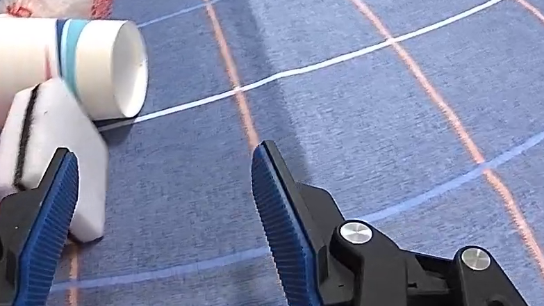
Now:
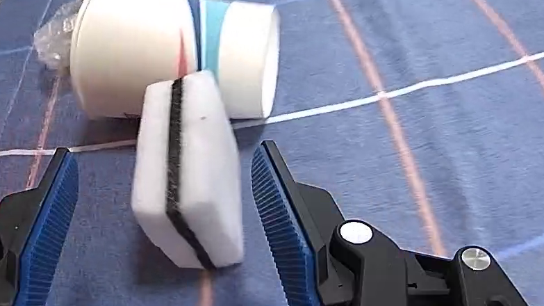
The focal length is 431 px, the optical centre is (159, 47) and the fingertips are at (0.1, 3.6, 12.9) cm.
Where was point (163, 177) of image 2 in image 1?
[13, 162]
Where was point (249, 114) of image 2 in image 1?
[111, 115]
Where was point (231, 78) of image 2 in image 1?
[86, 84]
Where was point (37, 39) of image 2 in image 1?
out of view
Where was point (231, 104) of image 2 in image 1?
[92, 107]
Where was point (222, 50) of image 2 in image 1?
[78, 61]
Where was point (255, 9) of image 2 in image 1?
[108, 24]
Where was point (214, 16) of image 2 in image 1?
[72, 34]
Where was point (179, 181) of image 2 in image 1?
[23, 164]
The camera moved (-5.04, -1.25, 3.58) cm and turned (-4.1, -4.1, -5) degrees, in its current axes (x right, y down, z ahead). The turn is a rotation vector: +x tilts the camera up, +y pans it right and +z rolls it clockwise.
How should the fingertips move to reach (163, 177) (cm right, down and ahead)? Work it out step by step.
Match in image 1: (13, 162)
Lens distortion: too large to triangulate
Depth by eye ≈ 13.1 cm
Right of the camera ≈ 0.1 cm
Down from the camera ≈ 4.1 cm
Offset = (right, down, depth) - fingertips = (0.1, 4.1, 13.1) - (0.1, 3.6, 12.9) = (0.0, 0.5, 0.2) cm
Between the fingers? yes
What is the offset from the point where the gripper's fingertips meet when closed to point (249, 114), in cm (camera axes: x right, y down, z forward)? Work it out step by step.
Match in image 1: (111, 115)
Lens distortion: small
With the camera's turn undone = (111, 115) rotated by (4.1, 4.1, 5) degrees = (138, 80)
Disparity in x = 138 - 249 = -111 px
Pixels from centre = 138 - 159 = -21 px
Depth = (focal length × move right - pixels from centre × move ahead) / disparity = (431 × (-5.04) - (-21) × 3.58) / (-111) = (-2172.24 - (-75.18)) / (-111) = -2097.06 / (-111) = 18.9 cm
Right of the camera = (x - centre x) × depth / focal length = (249 - 159) × 18.9 / 431 = 3.9 cm
Down from the camera = (y - centre y) × depth / focal length = (114 - 47) × 18.9 / 431 = 2.9 cm
Offset = (right, down, depth) - fingertips = (3.9, 2.9, 18.9) - (0.1, 3.6, 12.9) = (3.8, -0.7, 6.0) cm
Between the fingers? no
